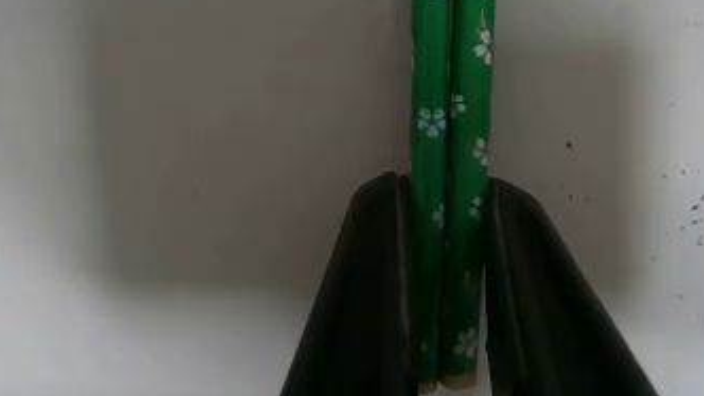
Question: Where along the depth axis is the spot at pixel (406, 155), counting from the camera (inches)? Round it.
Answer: 5 inches

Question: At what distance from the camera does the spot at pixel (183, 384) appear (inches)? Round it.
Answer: 6 inches

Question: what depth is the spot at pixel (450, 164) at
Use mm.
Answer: 119 millimeters

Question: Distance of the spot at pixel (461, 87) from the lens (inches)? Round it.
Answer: 5 inches

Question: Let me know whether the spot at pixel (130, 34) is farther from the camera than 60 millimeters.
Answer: Yes

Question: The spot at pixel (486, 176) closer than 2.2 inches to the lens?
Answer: No

